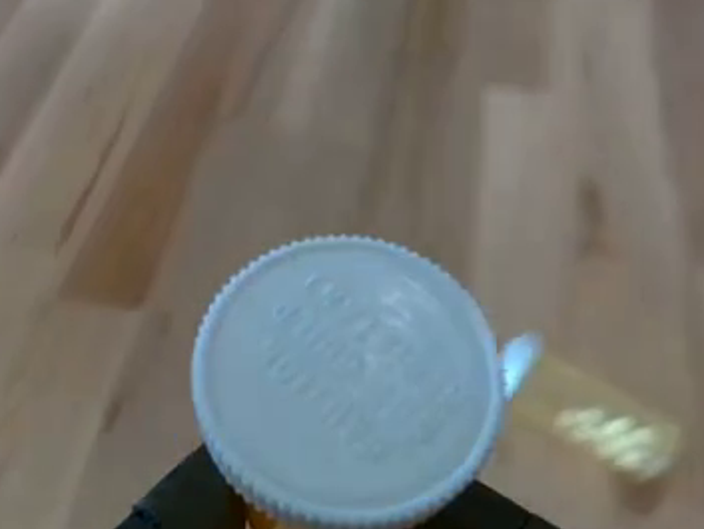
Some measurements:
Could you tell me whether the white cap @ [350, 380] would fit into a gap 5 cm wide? Yes.
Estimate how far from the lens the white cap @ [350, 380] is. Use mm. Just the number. 66
